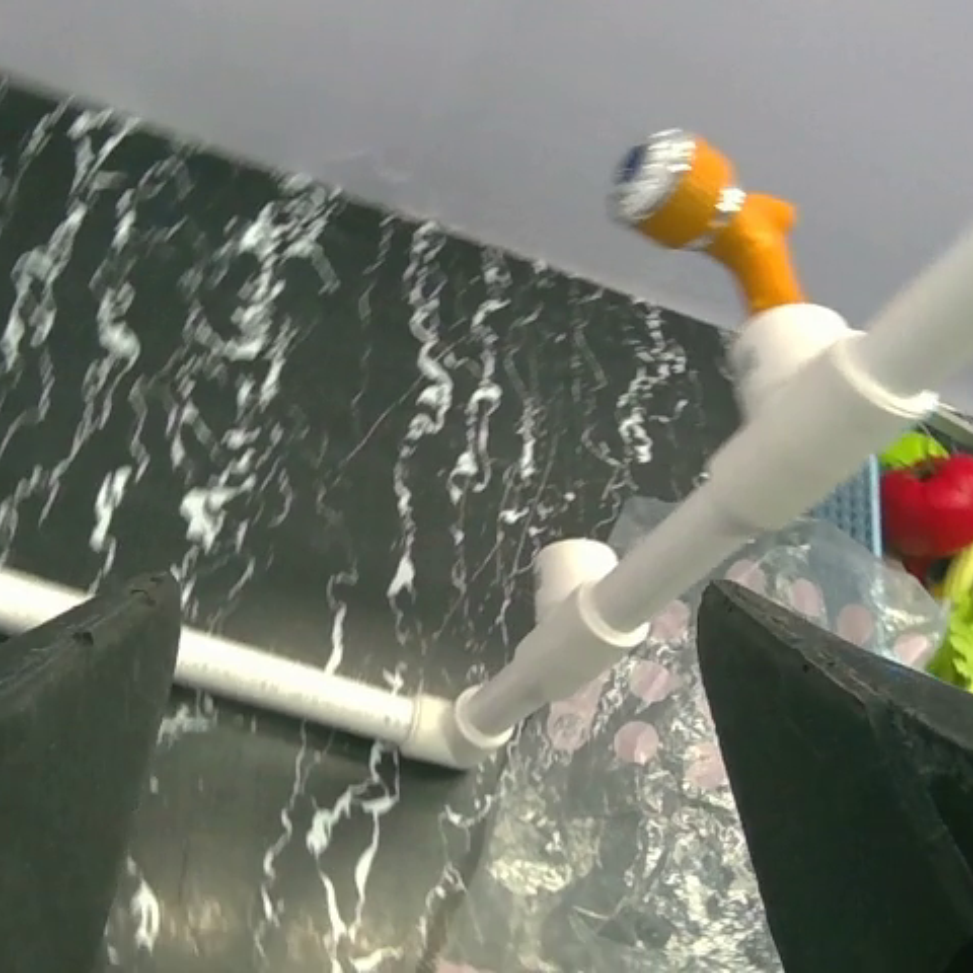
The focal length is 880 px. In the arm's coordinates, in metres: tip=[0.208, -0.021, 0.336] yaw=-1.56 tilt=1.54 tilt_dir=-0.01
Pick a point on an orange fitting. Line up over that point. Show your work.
Orange fitting: at (710, 203)
Going straight down, the gripper lands at: (183, 952)
Gap right in the image ≈ 0.104 m
Gap up in the image ≈ 0.187 m
Image right, in the arm's axes = (cos(yaw), sin(yaw)) = (cos(-1.56), sin(-1.56)) = (0.011, -1.000)
Image up, in the arm's axes = (-sin(yaw), cos(yaw)) = (1.000, 0.011)
Move = gap right × image right + gap up × image up = 0.104 × (0.011, -1.000) + 0.187 × (1.000, 0.011) = (0.188, -0.102) m
New position = tip + move = (0.208, -0.021) + (0.188, -0.102) = (0.396, -0.123) m
Distance to move = √(0.188² + (-0.102)²) = 0.214 m
Lined up before the move (within 0.02 m)? 0.214 ≥ 0.02, so no
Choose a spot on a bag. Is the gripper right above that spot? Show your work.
Bag: at (661, 813)
Going straight down, the gripper lands at: (183, 952)
Gap right in the image ≈ 0.260 m
Gap up in the image ≈ 0.090 m
Image right, in the arm's axes = (cos(yaw), sin(yaw)) = (cos(-1.56), sin(-1.56)) = (0.011, -1.000)
Image up, in the arm's axes = (-sin(yaw), cos(yaw)) = (1.000, 0.011)
Move = gap right × image right + gap up × image up = 0.260 × (0.011, -1.000) + 0.090 × (1.000, 0.011) = (0.093, -0.259) m
New position = tip + move = (0.208, -0.021) + (0.093, -0.259) = (0.301, -0.280) m
Distance to move = √(0.093² + (-0.259)²) = 0.275 m
Lined up (within 0.02 m)? 0.275 ≥ 0.02, so no
